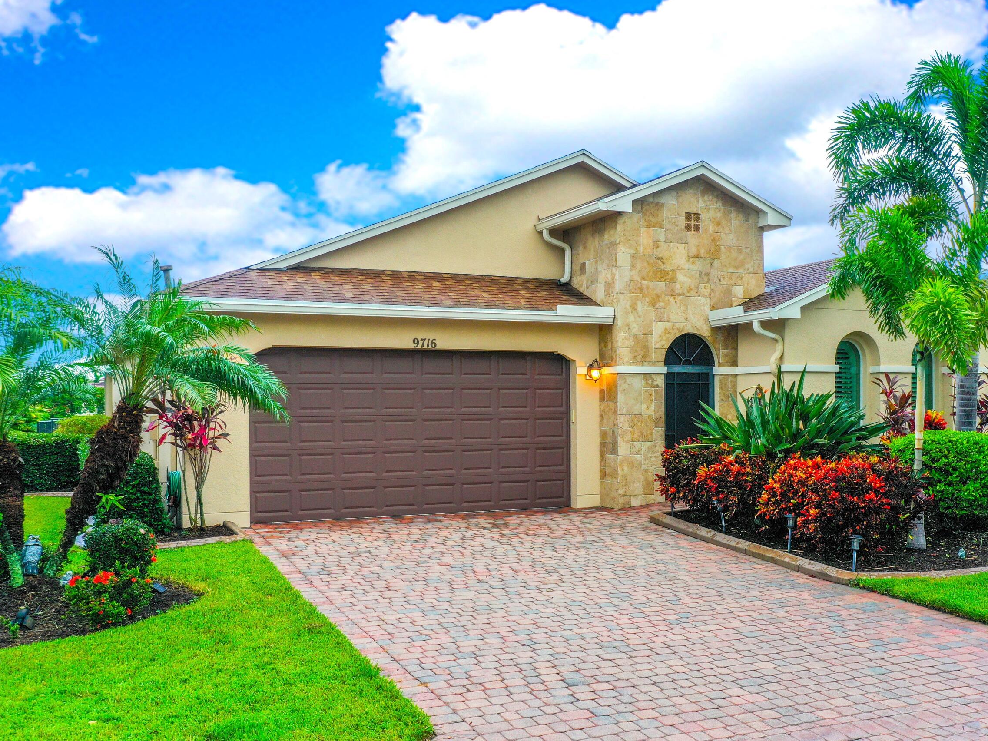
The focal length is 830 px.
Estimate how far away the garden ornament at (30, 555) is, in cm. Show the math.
Edges: (32, 534), (32, 575)
Real size ≈ 38.0 cm
Apparent size = 575 - 534 = 41 px
Depth = focal length · real size / apparent size = 830 · 38.0 / 41 = 769.3 cm
